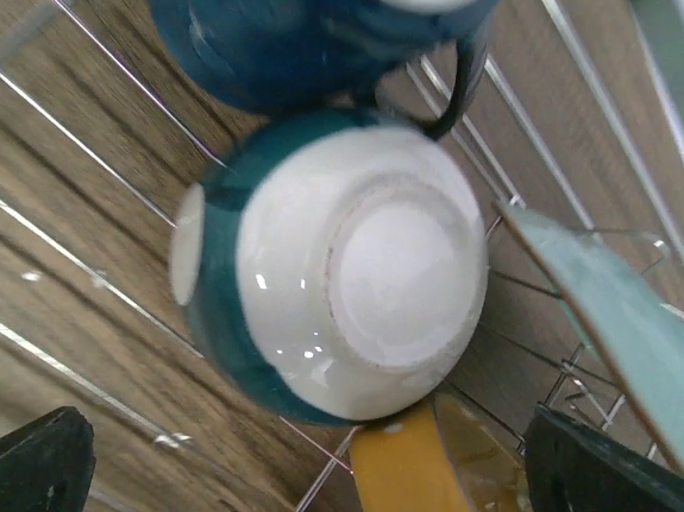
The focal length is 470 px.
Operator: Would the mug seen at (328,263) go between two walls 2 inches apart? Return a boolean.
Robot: false
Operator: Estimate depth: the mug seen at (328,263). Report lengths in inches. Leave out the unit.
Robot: 4.9
